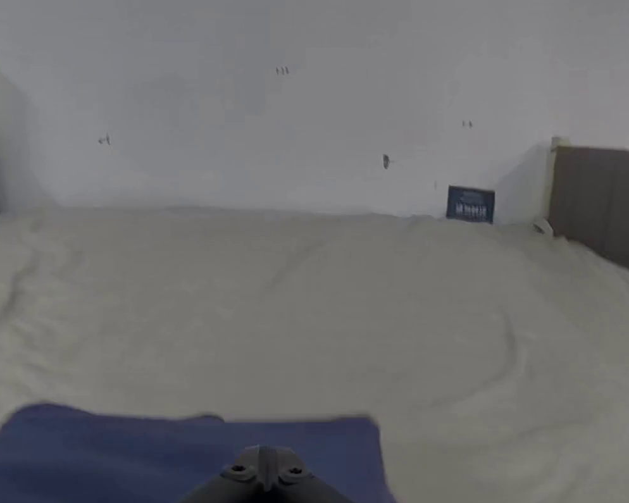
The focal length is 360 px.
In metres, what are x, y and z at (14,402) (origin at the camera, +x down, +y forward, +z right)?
(0.113, 0.194, -0.230)

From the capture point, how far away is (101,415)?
0.654 ft

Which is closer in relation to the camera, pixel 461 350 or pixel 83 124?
pixel 461 350

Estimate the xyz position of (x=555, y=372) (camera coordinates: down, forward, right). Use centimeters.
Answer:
(10.8, 29.0, 24.0)

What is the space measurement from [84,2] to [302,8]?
32.48 inches

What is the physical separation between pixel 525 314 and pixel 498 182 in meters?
0.872

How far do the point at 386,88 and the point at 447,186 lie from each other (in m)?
0.369

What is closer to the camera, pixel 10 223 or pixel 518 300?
pixel 518 300

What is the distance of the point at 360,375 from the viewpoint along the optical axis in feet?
0.939

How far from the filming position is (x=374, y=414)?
242 mm

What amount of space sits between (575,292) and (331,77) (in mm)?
912

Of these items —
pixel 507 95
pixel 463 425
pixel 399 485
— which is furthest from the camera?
pixel 507 95

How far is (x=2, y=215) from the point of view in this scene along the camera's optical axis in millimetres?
946

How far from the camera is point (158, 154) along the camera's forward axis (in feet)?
3.704

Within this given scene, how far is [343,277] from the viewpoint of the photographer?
51.0 centimetres

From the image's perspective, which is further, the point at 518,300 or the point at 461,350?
the point at 518,300

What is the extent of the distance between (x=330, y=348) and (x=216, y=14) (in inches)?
45.78

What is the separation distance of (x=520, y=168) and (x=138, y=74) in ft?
4.414

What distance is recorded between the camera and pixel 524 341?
0.345m

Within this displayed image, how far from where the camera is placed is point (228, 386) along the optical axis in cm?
26.0

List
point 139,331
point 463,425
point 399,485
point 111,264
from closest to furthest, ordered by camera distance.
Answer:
point 399,485 < point 463,425 < point 139,331 < point 111,264

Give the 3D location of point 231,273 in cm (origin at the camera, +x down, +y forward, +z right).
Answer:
(2.9, 49.4, -11.6)

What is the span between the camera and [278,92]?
3.552 feet
